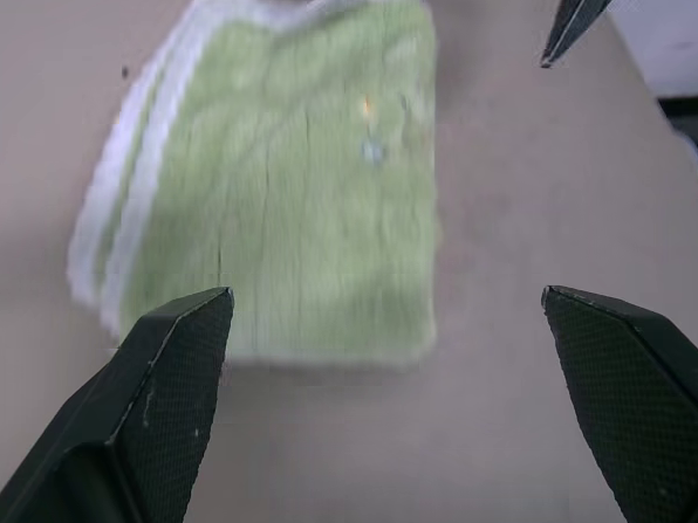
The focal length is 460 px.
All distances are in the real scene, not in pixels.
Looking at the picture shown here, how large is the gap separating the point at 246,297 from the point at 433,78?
14.6cm

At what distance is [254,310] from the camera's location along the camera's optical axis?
169 millimetres

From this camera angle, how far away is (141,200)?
0.189m

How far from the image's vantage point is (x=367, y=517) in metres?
0.143

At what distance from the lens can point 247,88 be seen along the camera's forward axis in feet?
0.711

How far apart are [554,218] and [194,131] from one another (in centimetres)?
16.3

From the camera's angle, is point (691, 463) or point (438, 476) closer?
point (691, 463)

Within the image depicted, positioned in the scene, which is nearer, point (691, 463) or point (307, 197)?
point (691, 463)

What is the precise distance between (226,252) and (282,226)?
2.4cm

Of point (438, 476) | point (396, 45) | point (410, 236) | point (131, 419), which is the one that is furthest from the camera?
point (396, 45)

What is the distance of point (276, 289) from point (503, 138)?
129 millimetres

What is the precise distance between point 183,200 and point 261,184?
0.107 ft

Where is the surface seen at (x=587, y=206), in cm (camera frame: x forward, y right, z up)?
(20.5, 10.6, 2.5)

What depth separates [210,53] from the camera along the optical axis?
22.6 centimetres

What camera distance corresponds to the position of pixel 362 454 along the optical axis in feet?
0.499

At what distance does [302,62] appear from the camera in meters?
0.224

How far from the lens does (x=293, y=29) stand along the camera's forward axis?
0.234 metres

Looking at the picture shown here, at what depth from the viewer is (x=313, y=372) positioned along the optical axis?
0.160 m

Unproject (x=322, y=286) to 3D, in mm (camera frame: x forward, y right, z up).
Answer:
(174, -10, -9)

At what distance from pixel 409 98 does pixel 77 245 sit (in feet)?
0.527

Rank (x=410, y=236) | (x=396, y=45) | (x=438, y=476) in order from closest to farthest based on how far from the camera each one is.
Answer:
(x=438, y=476) → (x=410, y=236) → (x=396, y=45)

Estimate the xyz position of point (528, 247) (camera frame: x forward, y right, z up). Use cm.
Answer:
(19.3, 7.5, 0.6)
